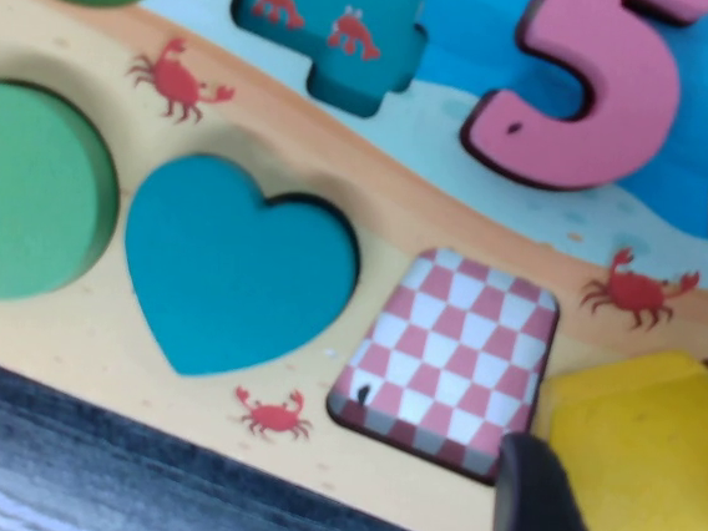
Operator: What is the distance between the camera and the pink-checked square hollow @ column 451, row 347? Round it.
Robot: 10 cm
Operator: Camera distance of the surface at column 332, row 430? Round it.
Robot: 10 cm
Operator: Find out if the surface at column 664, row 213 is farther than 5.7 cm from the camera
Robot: yes
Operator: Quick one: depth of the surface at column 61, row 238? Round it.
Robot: 9 cm
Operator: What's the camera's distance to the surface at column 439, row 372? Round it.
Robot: 10 cm
